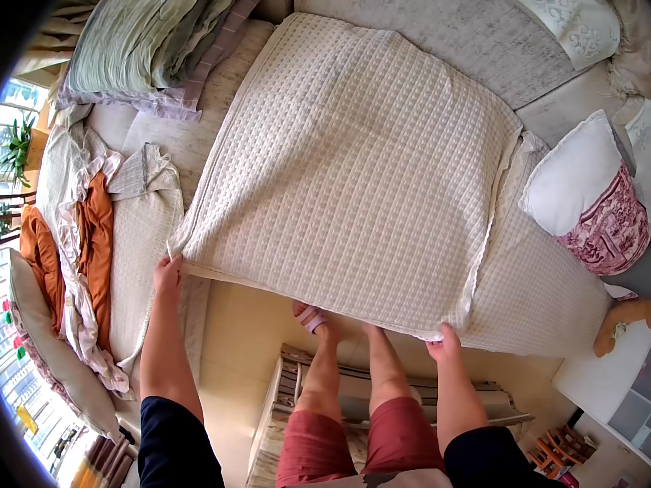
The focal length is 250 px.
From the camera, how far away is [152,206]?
503 mm

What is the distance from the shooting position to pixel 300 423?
0.507 meters

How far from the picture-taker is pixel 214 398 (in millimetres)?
1083

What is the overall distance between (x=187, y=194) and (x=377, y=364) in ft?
2.453

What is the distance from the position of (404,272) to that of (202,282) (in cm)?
67.1

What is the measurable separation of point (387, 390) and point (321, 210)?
51.0 centimetres

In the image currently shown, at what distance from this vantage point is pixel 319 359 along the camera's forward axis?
0.796 meters

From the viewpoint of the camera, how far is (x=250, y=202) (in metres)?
0.493

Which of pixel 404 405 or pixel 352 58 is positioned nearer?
pixel 352 58

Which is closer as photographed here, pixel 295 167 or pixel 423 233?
pixel 295 167

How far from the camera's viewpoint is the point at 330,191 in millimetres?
521

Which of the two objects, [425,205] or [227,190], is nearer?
[227,190]

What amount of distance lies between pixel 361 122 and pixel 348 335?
88.3 cm

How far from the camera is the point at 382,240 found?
0.546 m

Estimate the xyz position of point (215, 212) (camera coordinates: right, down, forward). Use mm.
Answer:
(-235, -65, 496)

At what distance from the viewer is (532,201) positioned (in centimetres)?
52.5

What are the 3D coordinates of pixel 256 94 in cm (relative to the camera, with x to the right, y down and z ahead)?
(-16.4, -33.2, 47.3)

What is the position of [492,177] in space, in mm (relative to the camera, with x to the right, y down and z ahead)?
(443, -183, 546)

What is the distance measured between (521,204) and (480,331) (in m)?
0.401

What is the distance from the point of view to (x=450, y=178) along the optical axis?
52.8 centimetres

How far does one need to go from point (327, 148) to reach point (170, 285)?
1.362 feet
